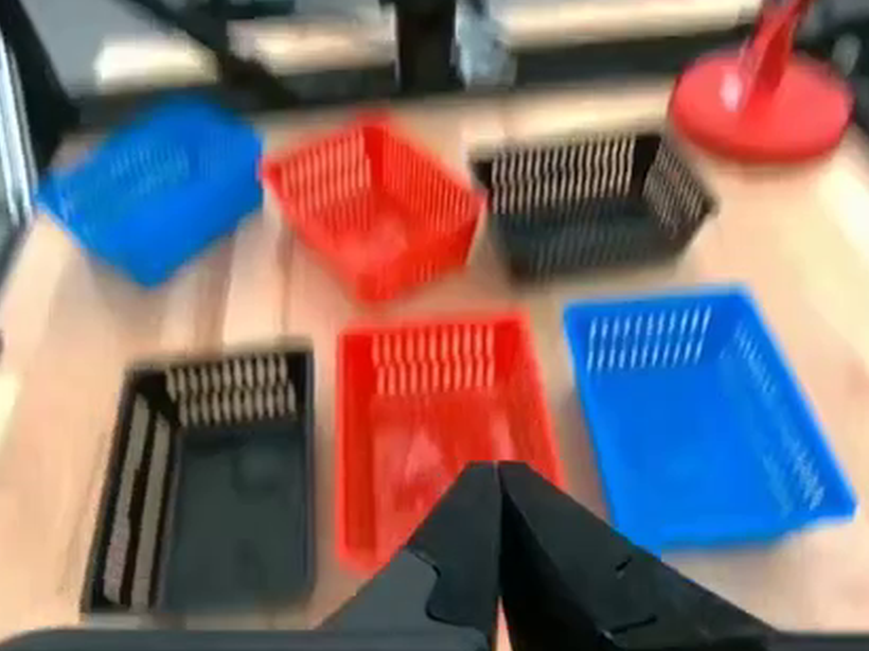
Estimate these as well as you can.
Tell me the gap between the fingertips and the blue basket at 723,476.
roughly 32.6 centimeters
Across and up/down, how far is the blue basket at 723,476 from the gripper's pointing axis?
15.7 centimeters to the right, then 13.9 centimeters down
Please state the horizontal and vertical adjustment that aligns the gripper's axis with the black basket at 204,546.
13.5 centimeters to the left, then 17.0 centimeters down
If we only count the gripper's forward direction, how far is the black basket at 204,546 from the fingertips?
roughly 22.6 centimeters
